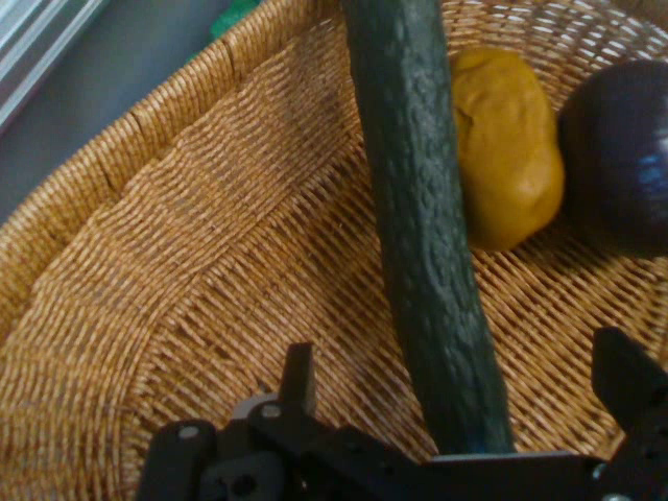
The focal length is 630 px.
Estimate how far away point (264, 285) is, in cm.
28.4
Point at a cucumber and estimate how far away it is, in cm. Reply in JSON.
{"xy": [418, 209], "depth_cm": 21.8}
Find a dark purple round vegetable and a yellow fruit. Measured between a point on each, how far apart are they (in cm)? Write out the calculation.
Dark purple round vegetable: pixel (621, 156), depth: about 24.3 cm
Yellow fruit: pixel (506, 147), depth: about 25.1 cm
Offset in the image plane: about 4.2 cm
Depth offset = 25.1 - 24.3 = 0.8 cm
Distance = sqrt(offset in the image plane^2 + depth offset^2) = sqrt(4.2^2 + 0.8^2) = 4.3 cm
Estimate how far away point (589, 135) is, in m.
0.25
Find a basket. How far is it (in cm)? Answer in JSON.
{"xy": [158, 260], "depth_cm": 27.0}
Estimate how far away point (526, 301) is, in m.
0.29
